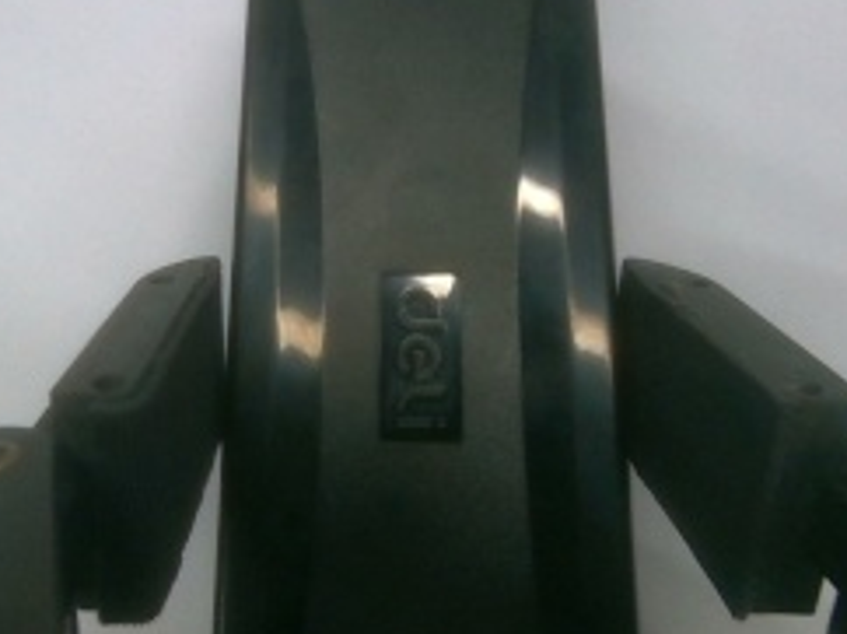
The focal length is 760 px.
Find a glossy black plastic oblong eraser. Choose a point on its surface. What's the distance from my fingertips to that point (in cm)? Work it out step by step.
Where the fingertips would meet: at (408, 303), depth ≈ 11.2 cm
Glossy black plastic oblong eraser: at (425, 506), depth ≈ 8.0 cm
Ahead = object depth - fingertip depth = 8.0 - 11.2 = -3.2 cm
Right of the fingertips ≈ -0.1 cm
Down from the fingertips ≈ 2.0 cm
Distance = √(ahead² + right² + down²) = √((-3.2)² + (-0.1)² + 2.0²) = 3.8 cm
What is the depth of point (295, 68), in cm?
9.8
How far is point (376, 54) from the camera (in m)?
0.095
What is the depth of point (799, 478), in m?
0.064
